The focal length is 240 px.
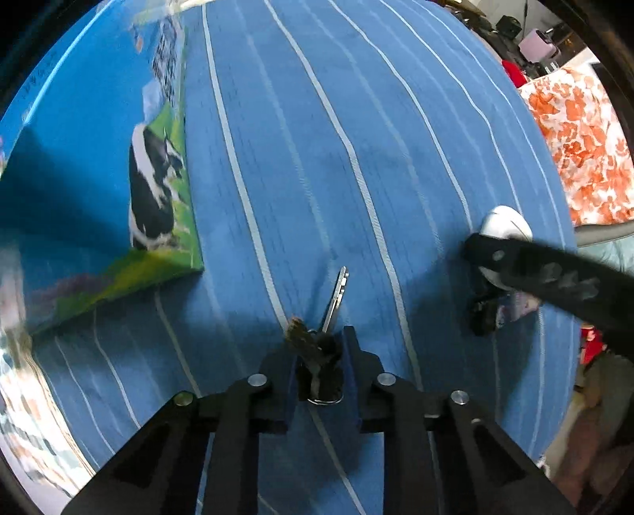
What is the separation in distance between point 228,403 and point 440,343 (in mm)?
119

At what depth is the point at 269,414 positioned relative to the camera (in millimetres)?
63

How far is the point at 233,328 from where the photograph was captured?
121mm

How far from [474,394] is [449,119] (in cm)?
19.9

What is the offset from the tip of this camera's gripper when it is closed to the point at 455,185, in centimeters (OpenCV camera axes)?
(8.8, -8.9, 0.1)

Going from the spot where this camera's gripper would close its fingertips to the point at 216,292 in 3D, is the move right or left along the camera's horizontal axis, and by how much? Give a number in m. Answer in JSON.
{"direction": "left", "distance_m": 0.054}

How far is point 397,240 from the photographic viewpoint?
128mm

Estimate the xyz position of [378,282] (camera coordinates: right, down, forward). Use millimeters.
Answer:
(32, 6, 127)

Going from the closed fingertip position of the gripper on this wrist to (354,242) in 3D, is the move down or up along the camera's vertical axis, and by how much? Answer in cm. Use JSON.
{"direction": "up", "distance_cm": 5.0}

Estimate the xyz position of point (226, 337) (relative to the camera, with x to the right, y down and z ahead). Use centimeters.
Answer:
(-4.9, 3.6, 12.0)

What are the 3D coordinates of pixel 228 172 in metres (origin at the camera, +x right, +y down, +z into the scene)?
(-0.052, -0.056, 0.124)

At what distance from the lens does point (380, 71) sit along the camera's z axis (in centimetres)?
13.3

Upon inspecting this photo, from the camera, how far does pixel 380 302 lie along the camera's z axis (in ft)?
0.415

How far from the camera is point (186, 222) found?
10.7cm

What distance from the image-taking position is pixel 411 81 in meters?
0.135

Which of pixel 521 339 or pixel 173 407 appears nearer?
pixel 173 407

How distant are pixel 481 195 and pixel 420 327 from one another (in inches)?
3.88

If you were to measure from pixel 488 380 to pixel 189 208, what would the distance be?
0.723ft

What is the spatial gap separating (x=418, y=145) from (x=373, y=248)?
0.251 feet

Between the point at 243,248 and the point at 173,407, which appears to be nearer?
the point at 173,407

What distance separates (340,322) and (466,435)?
0.086 metres

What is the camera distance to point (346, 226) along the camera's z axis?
0.127 meters

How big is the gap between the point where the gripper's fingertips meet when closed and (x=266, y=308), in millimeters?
32

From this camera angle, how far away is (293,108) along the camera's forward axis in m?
0.128
